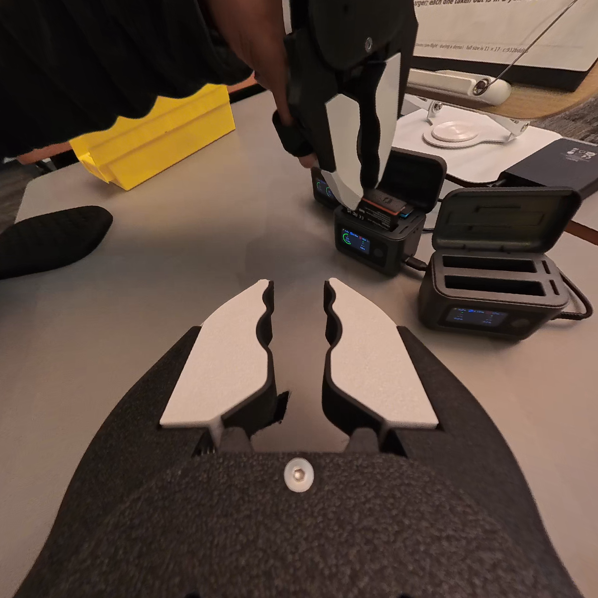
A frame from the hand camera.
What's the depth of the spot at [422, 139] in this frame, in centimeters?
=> 38.6 cm.
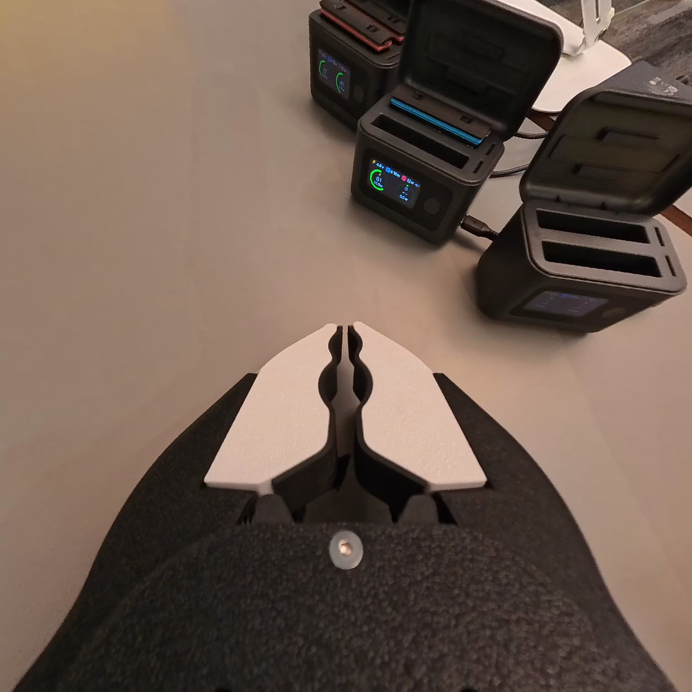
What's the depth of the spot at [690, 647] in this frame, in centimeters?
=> 12.3 cm.
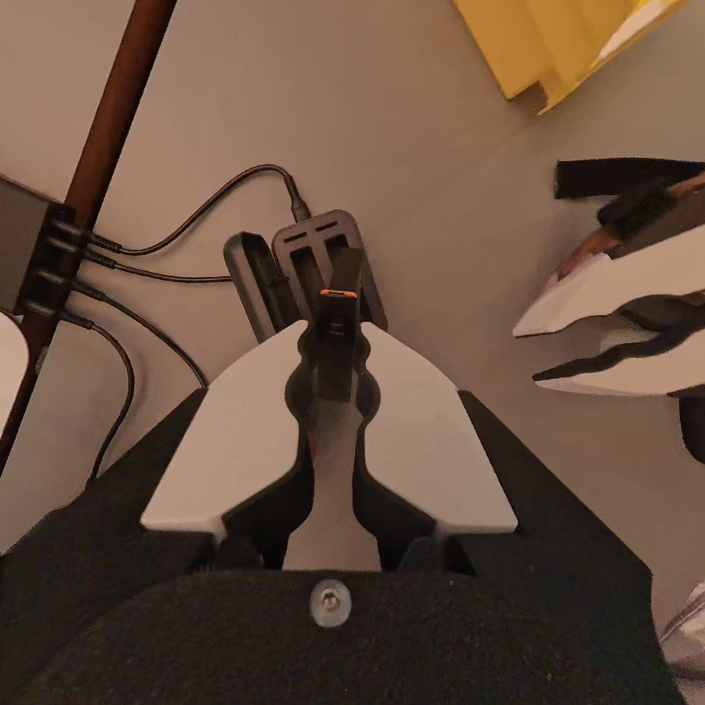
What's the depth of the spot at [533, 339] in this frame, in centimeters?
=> 27.8 cm.
